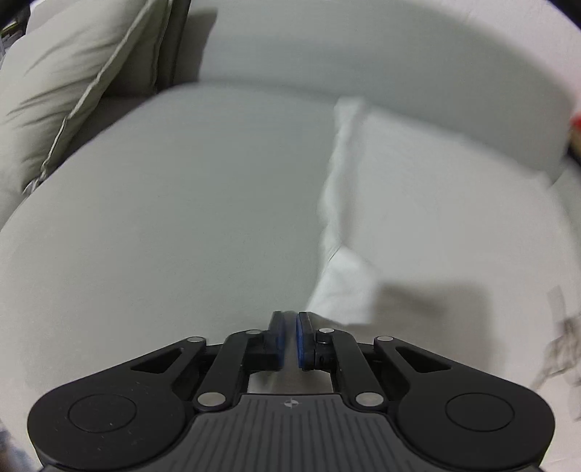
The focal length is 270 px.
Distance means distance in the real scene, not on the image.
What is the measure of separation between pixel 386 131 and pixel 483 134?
0.244m

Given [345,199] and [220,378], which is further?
[345,199]

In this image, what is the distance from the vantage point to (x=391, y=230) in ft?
0.757

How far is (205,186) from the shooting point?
251mm

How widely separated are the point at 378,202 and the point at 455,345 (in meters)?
0.151

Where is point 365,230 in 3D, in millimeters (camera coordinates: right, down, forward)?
(65, -20, 227)

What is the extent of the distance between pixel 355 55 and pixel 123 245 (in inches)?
18.94

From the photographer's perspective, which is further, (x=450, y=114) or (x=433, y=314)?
(x=450, y=114)

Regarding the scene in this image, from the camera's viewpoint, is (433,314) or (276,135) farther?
(276,135)

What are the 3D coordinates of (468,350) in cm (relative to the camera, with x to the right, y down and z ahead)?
(13.6, 7.5, 16.4)

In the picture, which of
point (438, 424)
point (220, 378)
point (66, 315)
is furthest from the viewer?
point (66, 315)

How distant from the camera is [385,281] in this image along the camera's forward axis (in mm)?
196

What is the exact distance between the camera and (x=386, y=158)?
0.992ft

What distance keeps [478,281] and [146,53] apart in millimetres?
696

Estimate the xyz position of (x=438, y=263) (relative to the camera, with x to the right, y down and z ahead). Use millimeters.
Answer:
(130, 8, 213)

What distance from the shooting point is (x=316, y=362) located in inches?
3.73

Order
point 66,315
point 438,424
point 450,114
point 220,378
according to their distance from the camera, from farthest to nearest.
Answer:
point 450,114 > point 66,315 > point 220,378 > point 438,424

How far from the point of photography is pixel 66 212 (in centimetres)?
22.0

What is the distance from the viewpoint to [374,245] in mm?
218

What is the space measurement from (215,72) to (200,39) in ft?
0.317

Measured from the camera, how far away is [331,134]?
328mm

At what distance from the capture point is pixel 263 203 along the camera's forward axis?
240 millimetres

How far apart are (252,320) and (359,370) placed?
109mm
